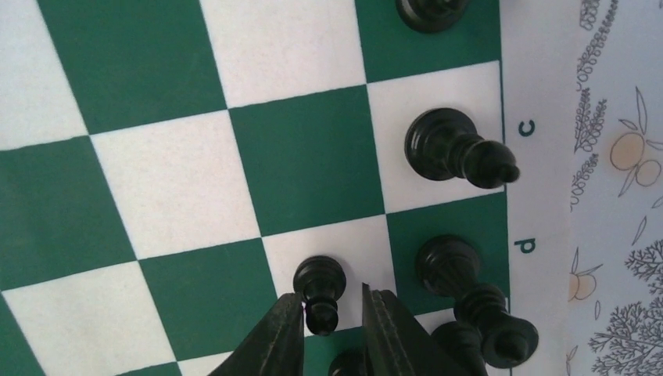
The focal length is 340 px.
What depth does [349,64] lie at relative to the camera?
0.285 ft

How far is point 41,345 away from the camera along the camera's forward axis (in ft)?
0.34

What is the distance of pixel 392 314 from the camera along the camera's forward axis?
2.97 inches

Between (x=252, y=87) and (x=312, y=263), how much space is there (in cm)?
5.2

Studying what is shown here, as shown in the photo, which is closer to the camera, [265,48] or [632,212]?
[265,48]

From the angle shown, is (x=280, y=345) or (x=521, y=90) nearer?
(x=280, y=345)

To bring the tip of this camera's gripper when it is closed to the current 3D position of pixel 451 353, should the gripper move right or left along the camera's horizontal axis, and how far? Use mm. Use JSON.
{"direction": "right", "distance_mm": 35}

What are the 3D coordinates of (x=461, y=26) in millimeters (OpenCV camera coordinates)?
(33, -43, 86)

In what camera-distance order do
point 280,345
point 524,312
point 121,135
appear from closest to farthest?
point 280,345 < point 121,135 < point 524,312

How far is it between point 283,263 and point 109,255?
0.164 feet

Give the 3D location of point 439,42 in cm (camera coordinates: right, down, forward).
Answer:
(2.8, -3.9, 8.7)

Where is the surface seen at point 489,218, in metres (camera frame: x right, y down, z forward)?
(0.048, 0.009, 0.102)

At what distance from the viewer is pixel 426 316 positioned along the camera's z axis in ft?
0.36

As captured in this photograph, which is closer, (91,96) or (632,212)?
(91,96)

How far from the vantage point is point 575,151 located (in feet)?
0.33

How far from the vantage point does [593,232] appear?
0.11m

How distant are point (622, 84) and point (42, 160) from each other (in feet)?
0.53

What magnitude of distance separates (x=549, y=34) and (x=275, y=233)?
0.09m

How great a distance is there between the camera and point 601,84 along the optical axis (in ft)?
0.31

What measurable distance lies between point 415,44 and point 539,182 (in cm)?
5.6

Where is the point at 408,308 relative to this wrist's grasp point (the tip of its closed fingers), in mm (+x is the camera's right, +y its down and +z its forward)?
(23, 4, 13)

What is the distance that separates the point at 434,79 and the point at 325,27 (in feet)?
0.10

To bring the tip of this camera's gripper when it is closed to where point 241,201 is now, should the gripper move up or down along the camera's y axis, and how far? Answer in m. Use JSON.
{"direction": "up", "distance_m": 0.031}

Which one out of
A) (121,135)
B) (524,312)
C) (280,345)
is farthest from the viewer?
(524,312)

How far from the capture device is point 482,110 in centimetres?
9.3

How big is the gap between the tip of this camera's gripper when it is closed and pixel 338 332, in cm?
1.9

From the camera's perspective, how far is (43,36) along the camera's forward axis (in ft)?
0.26
